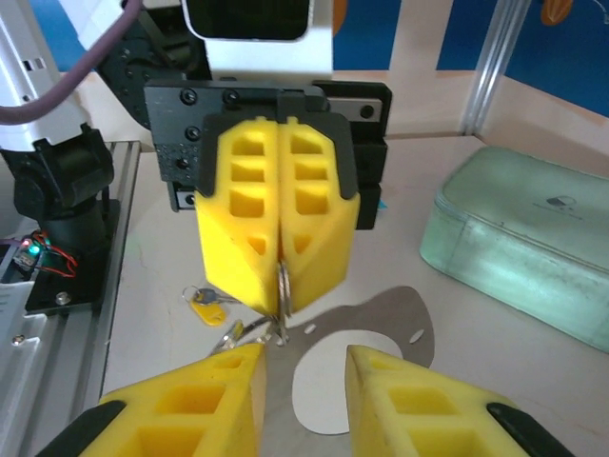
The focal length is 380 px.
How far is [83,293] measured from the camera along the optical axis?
383 millimetres

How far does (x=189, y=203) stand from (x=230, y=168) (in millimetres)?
73

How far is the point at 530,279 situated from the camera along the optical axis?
38.9cm

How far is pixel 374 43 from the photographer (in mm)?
709

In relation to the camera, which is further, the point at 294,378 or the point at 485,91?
the point at 485,91

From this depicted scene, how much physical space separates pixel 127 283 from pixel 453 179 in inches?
15.97

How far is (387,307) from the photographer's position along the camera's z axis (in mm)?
409

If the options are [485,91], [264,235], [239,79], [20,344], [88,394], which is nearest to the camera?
[264,235]

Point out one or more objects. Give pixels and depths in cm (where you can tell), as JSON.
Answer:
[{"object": "ring", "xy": [284, 284]}, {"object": "case", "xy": [523, 248], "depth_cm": 38.2}]

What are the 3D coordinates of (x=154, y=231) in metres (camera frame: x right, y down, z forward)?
(-0.193, 0.004, 0.487)

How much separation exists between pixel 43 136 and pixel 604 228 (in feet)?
1.869

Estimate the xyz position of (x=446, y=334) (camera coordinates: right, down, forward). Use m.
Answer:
(0.149, 0.109, 0.384)

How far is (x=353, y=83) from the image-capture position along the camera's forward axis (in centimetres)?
16.1

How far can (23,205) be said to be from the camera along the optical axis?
36.2 centimetres

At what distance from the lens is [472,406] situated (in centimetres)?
6.3

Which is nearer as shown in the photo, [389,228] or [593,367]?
[593,367]

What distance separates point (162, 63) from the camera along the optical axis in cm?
22.7

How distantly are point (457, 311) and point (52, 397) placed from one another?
1.292 feet
